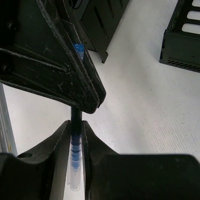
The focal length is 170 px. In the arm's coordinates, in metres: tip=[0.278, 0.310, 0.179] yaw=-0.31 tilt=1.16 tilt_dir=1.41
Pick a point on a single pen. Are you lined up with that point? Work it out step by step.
Single pen: at (75, 150)
Where the gripper would land if lowered straight down: (76, 124)
Gap right in the image ~ -0.005 m
Gap up in the image ~ -0.023 m
Image right, in the arm's axes = (cos(yaw), sin(yaw)) = (cos(-0.31), sin(-0.31)) = (0.952, -0.305)
Image up, in the arm's axes = (-sin(yaw), cos(yaw)) = (0.305, 0.952)
Move = gap right * image right + gap up * image up = -0.005 * (0.952, -0.305) + (-0.023) * (0.305, 0.952) = (-0.012, -0.020) m
Goal = tip + move = (0.278, 0.310) + (-0.012, -0.020) = (0.266, 0.290) m
Length of the move = sqrt((-0.012)**2 + (-0.020)**2) = 0.023 m
Lined up (within 0.02 m)? 0.023 >= 0.02, so no
